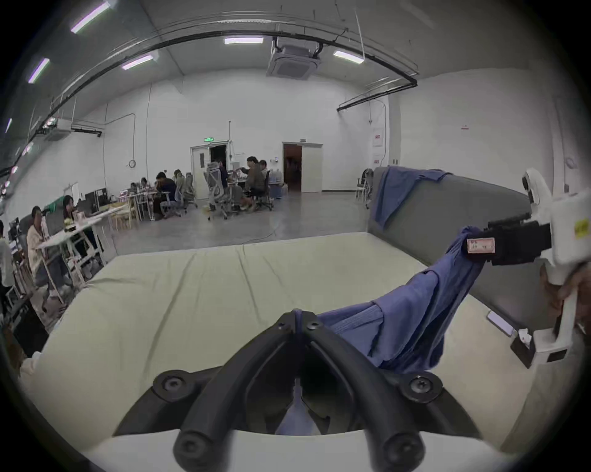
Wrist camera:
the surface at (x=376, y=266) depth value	0.83 metres
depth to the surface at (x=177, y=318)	0.48 metres
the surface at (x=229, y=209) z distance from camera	3.66 metres
